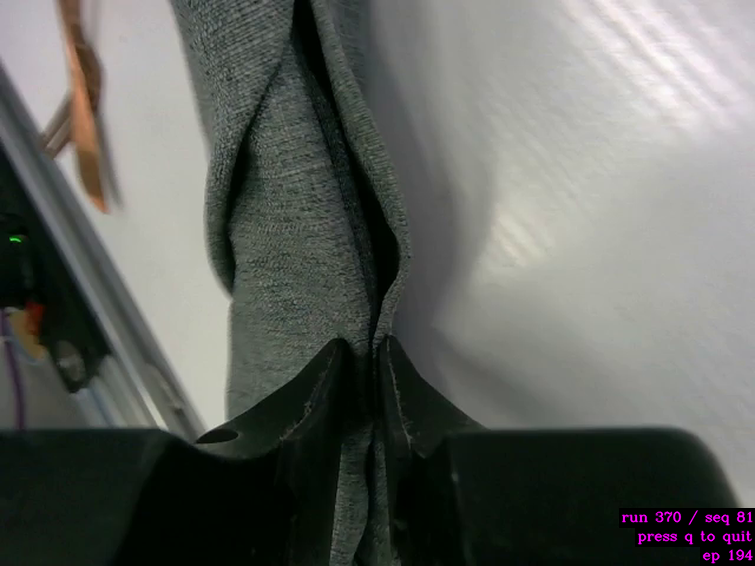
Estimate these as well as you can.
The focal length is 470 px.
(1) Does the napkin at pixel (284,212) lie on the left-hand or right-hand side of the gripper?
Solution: left
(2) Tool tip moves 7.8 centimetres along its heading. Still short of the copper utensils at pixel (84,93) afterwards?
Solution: yes
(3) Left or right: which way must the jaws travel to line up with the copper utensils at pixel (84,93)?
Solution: left
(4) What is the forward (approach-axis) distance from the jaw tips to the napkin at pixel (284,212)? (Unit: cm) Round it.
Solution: 3 centimetres
